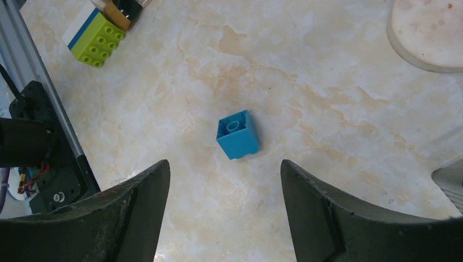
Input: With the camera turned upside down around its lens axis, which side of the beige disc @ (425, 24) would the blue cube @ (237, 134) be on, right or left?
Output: right
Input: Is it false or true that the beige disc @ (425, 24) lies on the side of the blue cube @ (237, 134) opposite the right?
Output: false
